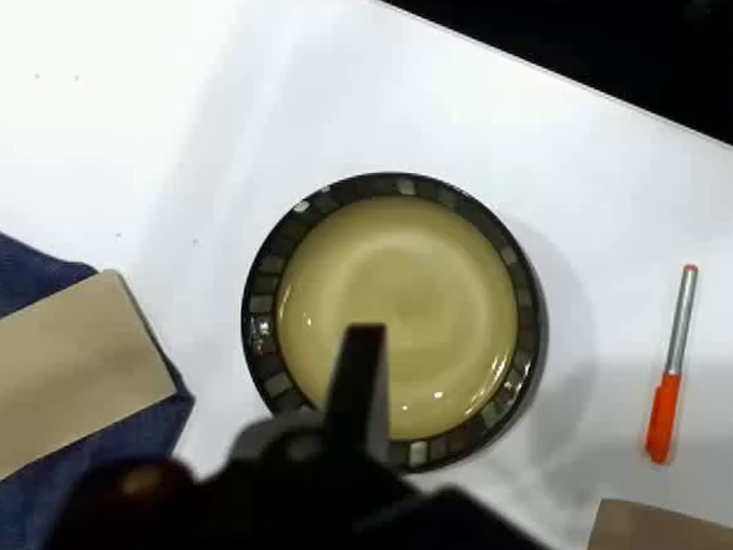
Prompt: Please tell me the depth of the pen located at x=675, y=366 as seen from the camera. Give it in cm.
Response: The pen located at x=675, y=366 sits 61.8 cm from the camera.

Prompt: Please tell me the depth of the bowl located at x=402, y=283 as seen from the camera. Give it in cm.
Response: The bowl located at x=402, y=283 sits 63.9 cm from the camera.

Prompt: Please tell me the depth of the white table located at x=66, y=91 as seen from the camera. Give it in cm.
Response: The white table located at x=66, y=91 sits 68.5 cm from the camera.

